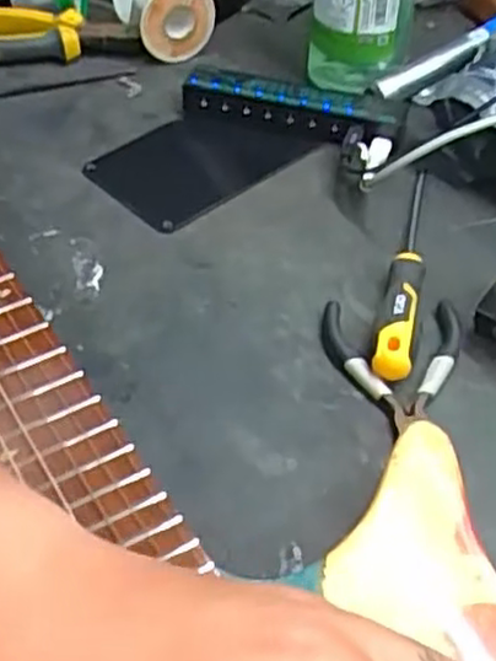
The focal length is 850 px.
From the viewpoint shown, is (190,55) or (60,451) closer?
(60,451)

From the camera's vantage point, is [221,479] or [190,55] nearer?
[221,479]

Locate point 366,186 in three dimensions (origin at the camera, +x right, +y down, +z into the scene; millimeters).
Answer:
(65, -79, 472)

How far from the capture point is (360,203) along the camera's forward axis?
48.7cm

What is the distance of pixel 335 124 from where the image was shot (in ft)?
1.698

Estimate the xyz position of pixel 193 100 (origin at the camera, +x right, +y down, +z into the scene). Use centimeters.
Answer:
(-3.4, -14.4, 53.8)

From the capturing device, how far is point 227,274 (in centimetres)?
45.4

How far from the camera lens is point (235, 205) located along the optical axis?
1.612 feet

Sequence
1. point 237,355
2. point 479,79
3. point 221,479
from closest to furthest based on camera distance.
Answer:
point 221,479 < point 237,355 < point 479,79

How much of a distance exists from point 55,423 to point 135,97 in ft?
1.001

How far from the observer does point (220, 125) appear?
1.752 ft

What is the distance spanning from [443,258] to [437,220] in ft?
0.107

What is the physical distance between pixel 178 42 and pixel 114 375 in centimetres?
28.8

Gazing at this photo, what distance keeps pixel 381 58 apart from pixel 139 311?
24.2 centimetres

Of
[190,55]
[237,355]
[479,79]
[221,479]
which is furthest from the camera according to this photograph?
[190,55]

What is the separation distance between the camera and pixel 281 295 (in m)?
0.440

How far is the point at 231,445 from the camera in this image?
14.61 inches

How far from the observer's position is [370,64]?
0.551 meters

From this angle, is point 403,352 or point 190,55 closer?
point 403,352

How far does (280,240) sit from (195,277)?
0.054 meters

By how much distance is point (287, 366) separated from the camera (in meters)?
0.407

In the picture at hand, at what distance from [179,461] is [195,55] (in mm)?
335

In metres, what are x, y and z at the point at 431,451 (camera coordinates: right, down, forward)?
(0.068, 0.045, 0.315)
